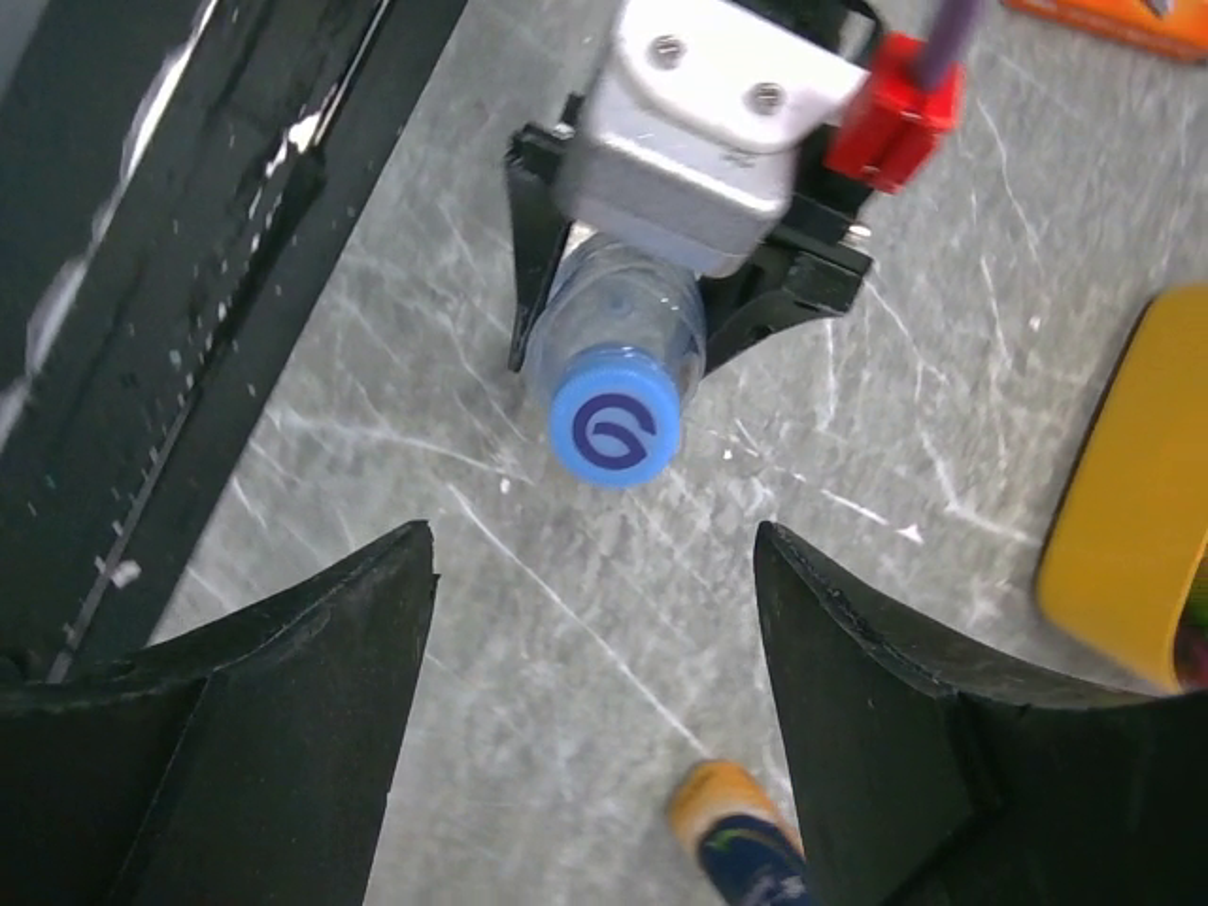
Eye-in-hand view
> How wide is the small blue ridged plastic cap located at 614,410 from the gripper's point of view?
Best guess: 30 mm.
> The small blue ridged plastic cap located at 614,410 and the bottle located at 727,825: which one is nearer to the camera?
The small blue ridged plastic cap is closest.
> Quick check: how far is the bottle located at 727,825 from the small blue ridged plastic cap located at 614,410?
My estimate is 370 mm.
